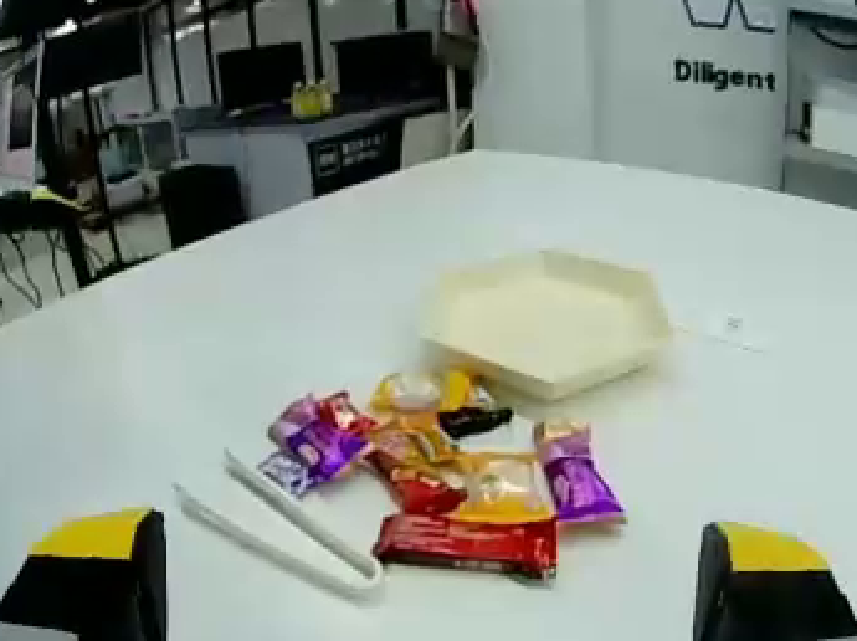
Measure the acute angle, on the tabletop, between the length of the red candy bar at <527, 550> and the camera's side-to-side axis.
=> 12°
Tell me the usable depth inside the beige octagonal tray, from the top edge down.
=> 2.6 cm
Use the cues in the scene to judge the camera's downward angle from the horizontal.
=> 28°
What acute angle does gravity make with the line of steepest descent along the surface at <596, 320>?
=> 87°
